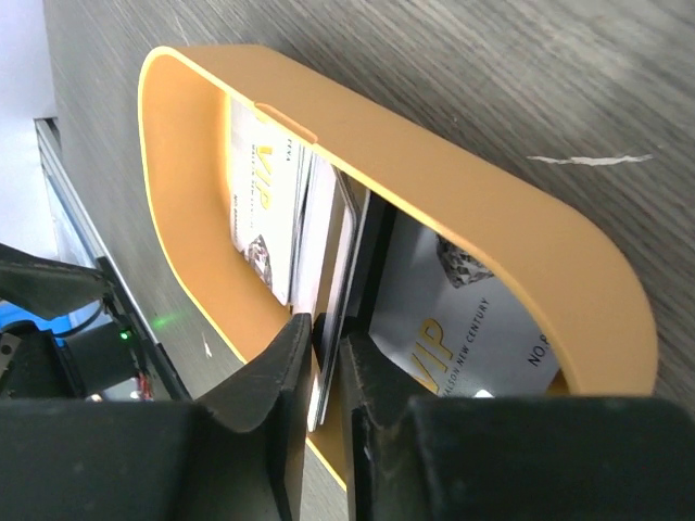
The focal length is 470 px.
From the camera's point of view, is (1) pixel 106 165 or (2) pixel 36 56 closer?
(1) pixel 106 165

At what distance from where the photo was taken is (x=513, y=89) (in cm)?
11.3

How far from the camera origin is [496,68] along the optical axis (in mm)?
115

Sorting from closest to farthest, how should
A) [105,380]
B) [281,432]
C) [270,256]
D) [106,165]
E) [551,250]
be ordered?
[281,432], [551,250], [270,256], [106,165], [105,380]

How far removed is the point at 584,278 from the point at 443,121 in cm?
6.1

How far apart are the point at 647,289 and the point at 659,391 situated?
0.081 feet

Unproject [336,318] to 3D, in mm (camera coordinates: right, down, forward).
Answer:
(-3, 16, 132)

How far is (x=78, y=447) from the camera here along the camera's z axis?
0.03 meters

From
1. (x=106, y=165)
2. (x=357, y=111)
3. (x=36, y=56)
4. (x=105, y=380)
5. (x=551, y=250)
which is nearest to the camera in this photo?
(x=551, y=250)

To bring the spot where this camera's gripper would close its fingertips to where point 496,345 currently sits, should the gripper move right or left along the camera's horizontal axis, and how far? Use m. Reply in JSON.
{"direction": "right", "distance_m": 0.045}

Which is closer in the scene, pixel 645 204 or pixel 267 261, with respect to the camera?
pixel 645 204

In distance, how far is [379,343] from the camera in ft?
0.50

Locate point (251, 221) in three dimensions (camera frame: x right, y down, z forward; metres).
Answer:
(-0.041, -0.016, 0.197)

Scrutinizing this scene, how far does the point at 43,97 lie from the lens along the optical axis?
53.8 cm

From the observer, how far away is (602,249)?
9.8cm

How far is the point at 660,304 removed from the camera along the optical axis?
4.05 inches

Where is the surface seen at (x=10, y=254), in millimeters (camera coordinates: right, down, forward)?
(-182, -3, 246)

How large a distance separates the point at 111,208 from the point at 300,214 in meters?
0.33

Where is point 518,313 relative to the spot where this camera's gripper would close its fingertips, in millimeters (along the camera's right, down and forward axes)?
(48, -8, -38)

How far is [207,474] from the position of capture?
40 mm

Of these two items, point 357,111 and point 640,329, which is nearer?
point 640,329

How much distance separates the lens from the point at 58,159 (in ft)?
1.77

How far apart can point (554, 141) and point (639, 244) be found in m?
0.03

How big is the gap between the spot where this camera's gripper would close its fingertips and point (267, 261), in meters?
0.06

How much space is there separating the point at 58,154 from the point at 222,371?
0.39 metres

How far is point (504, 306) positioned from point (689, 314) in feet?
0.12

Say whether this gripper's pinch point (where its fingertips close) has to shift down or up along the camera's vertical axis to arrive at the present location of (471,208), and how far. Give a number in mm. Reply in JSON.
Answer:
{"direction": "up", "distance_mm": 30}
